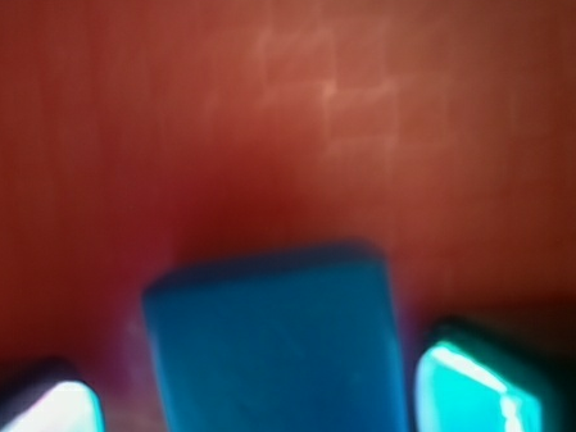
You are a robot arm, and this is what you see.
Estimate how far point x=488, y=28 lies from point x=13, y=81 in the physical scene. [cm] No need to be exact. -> 9
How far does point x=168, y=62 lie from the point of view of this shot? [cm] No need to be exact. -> 8
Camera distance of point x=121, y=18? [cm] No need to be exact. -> 8
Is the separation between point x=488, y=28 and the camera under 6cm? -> no
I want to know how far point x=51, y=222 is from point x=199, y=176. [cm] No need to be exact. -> 3
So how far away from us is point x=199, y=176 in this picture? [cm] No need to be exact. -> 8
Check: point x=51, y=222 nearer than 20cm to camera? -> yes
